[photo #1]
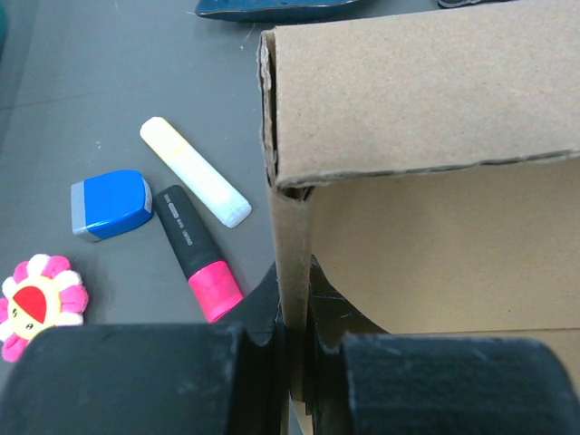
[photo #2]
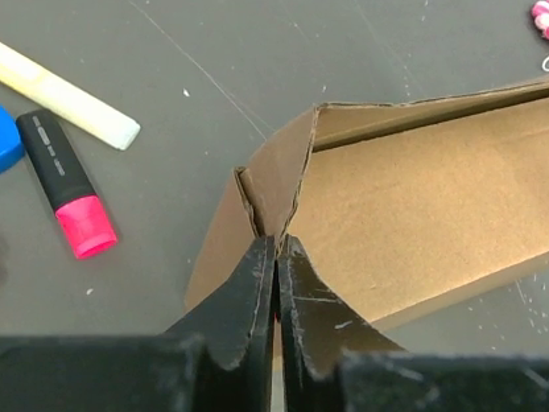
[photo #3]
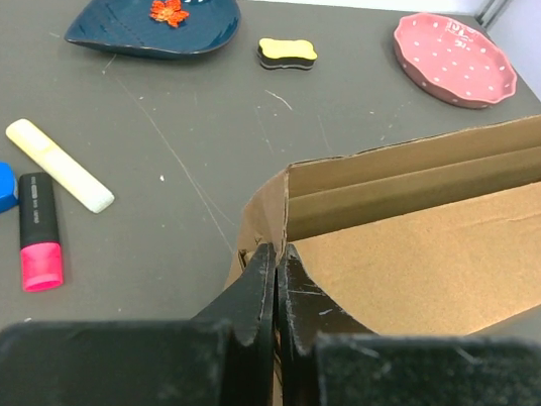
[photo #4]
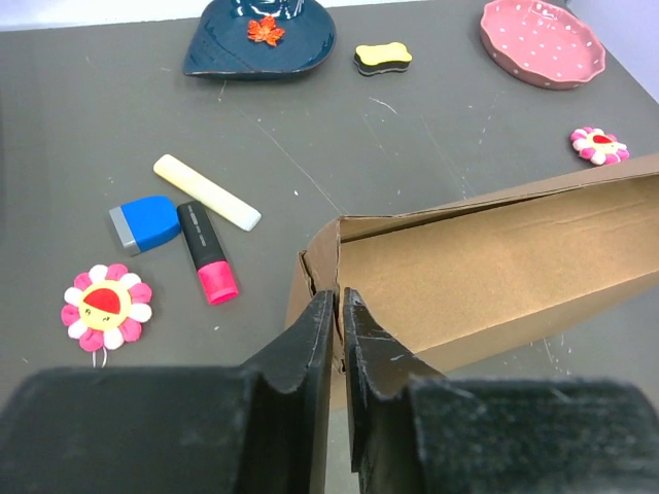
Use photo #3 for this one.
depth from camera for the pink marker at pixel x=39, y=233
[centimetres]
about 30.8 cm
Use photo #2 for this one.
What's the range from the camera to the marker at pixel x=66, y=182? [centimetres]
about 31.8 cm
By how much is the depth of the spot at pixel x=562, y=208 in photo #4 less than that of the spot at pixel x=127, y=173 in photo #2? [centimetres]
12.0 cm
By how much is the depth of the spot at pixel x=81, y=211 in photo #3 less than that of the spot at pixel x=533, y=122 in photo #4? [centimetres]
19.4 cm
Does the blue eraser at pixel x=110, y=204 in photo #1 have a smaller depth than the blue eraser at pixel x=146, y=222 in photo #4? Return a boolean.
true
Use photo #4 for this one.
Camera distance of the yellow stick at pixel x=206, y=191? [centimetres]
about 38.9 cm
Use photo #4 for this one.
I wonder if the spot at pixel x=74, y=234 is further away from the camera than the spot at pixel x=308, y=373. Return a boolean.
true
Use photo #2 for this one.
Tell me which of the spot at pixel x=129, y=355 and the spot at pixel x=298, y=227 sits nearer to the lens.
the spot at pixel x=129, y=355
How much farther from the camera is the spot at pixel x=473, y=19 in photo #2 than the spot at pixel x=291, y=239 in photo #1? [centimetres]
43.3 cm
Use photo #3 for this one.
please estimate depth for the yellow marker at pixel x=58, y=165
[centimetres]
about 34.6 cm
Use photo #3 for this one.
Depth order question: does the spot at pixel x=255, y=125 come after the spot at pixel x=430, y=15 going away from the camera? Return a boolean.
false
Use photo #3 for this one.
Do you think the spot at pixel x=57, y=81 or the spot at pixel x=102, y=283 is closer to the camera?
the spot at pixel x=102, y=283
